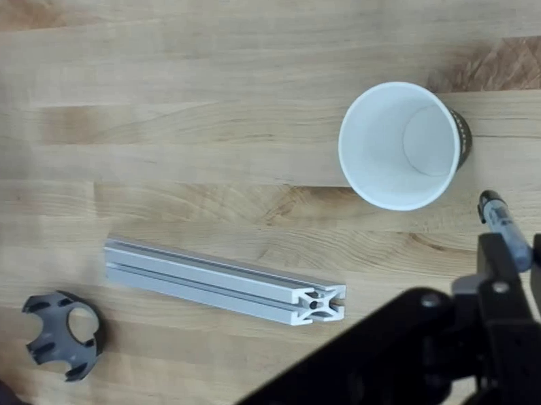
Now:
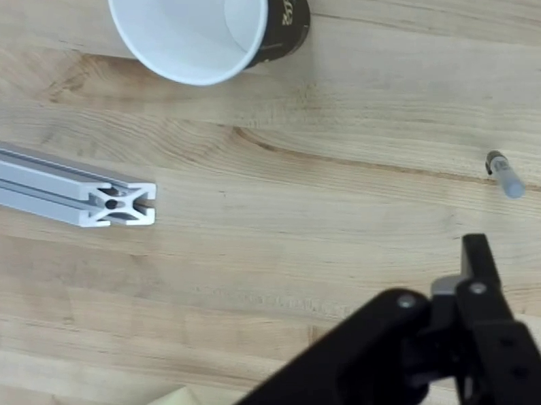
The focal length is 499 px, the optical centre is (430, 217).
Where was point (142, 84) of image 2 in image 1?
[336, 205]
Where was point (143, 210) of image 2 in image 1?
[336, 308]
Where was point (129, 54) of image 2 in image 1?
[326, 183]
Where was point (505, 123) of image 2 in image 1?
out of view
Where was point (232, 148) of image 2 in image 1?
[408, 251]
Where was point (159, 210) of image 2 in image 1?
[348, 307]
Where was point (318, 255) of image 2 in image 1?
hidden
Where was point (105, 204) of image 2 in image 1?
[309, 305]
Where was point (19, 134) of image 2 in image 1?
[241, 253]
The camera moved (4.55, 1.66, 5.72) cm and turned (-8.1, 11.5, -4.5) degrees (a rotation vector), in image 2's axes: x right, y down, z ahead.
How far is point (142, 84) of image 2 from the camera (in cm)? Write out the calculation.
Same point in image 1: (336, 205)
Lens distortion: small
Corrected for the turn = (336, 205) rotated by (8.1, -11.5, 4.5) degrees = (229, 118)
Parallax in x = 229 - 142 = 87 px
Pixels from centre = 229 - 430 = -201 px
Depth = (focal length * move right - pixels from centre * move ahead) / parallax = (499 * 4.55 - (-201) * 5.72) / 87 = (2270.45 - (-1149.72)) / 87 = 3420.17 / 87 = 39.3 cm
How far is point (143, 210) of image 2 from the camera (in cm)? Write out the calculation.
Same point in image 1: (336, 308)
Lens distortion: small
Corrected for the turn = (336, 308) rotated by (8.1, -11.5, 4.5) degrees = (224, 228)
Parallax in x = 224 - 143 = 81 px
Pixels from centre = 224 - 430 = -206 px
Depth = (focal length * move right - pixels from centre * move ahead) / parallax = (499 * 4.55 - (-206) * 5.72) / 81 = (2270.45 - (-1178.32)) / 81 = 3448.77 / 81 = 42.6 cm
